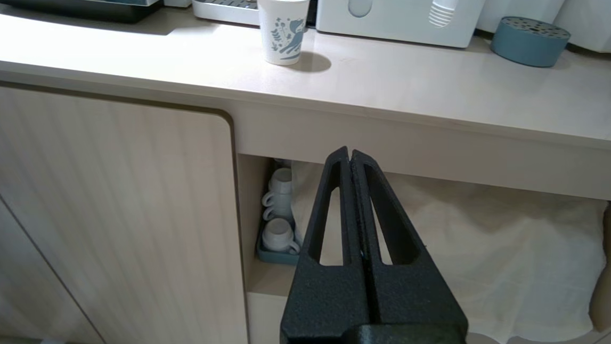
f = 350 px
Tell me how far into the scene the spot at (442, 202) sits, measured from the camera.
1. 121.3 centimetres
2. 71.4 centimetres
2
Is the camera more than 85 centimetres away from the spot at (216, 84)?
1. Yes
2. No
2
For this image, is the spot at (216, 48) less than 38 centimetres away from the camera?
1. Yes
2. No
2
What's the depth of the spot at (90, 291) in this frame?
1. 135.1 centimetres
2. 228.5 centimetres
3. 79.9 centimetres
3
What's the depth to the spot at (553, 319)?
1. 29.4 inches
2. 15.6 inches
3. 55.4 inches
1
